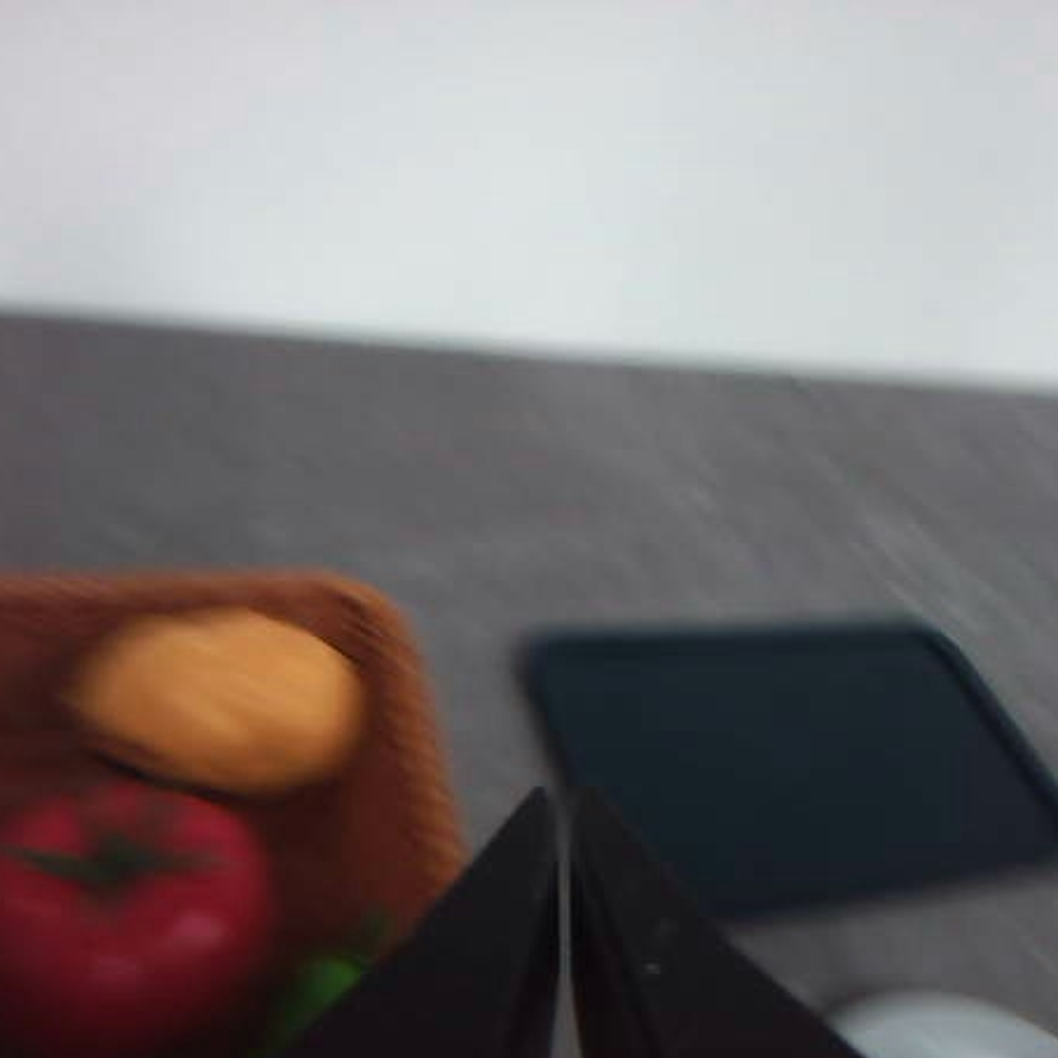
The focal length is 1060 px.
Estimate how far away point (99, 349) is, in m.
0.63
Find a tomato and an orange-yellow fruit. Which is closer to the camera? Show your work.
Tomato: pixel (118, 902), depth ≈ 30.0 cm
Orange-yellow fruit: pixel (228, 701), depth ≈ 37.2 cm
Depths: 30.0 < 37.2
Closer: tomato
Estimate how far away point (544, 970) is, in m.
0.10
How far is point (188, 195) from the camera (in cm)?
61.4
